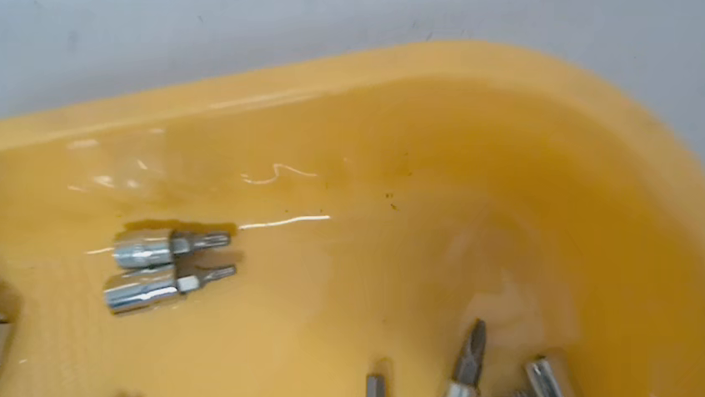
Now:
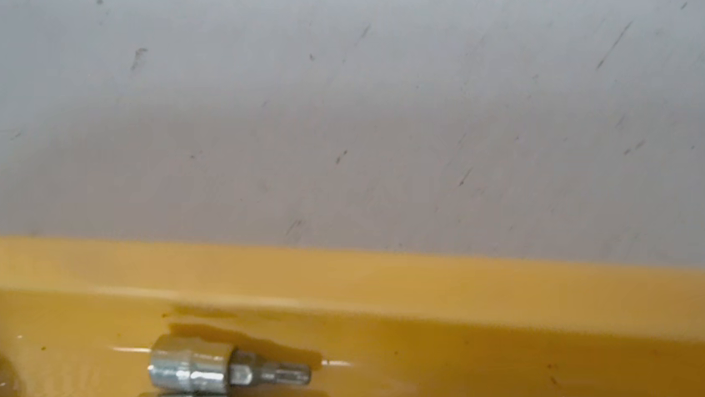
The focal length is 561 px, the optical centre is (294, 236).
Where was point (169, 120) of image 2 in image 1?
[103, 79]
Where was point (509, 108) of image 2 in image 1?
[340, 27]
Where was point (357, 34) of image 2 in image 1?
out of view
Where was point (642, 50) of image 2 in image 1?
out of view
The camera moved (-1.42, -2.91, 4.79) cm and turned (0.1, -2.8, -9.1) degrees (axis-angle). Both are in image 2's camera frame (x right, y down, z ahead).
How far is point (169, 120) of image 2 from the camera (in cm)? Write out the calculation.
Match in image 1: (103, 79)
Lens distortion: small, but non-square pixels can throw off triangulation
Depth ≈ 13.4 cm
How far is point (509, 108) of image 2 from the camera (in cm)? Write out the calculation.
Match in image 1: (340, 27)
Lens distortion: small, but non-square pixels can throw off triangulation
Depth ≈ 11.7 cm
